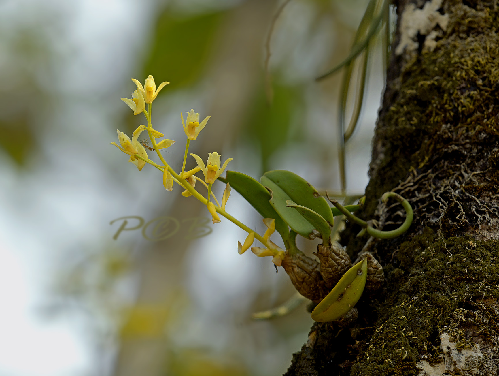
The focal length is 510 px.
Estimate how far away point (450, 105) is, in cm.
24.7
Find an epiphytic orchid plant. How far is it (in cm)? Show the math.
Position in the image: (276, 210)
Endpoints: (124, 100), (378, 287)
Span in pixels = √((378 − 124)² + (287 − 100)²) = 315 px
Actual span ≈ 12.4 cm
Depth = focal length × actual span ÷ span in pixels = 510 × 12.4 ÷ 315 = 20.1 cm
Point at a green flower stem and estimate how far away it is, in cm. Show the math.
Position in the image: (216, 208)
Endpoints: (135, 154), (266, 244)
Span in pixels = √((266 − 135)² + (244 − 154)²) = 159 px
Actual span ≈ 6.2 cm
Depth = focal length × actual span ÷ span in pixels = 510 × 6.2 ÷ 159 = 19.9 cm
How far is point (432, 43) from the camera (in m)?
0.274
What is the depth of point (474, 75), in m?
0.249
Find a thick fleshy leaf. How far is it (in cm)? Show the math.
Position in the image: (256, 198)
Endpoints: (230, 171), (289, 232)
Span in pixels = √((289 − 230)² + (232 − 171)²) = 85 px
Actual span ≈ 3.4 cm
Depth = focal length × actual span ÷ span in pixels = 510 × 3.4 ÷ 85 = 20.4 cm
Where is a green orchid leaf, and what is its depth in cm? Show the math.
Position in the image: (301, 192)
Endpoints: (271, 171), (334, 219)
Span in pixels = √((334 − 271)² + (219 − 171)²) = 79 px
Actual span ≈ 3.1 cm
Depth = focal length × actual span ÷ span in pixels = 510 × 3.1 ÷ 79 = 20.0 cm
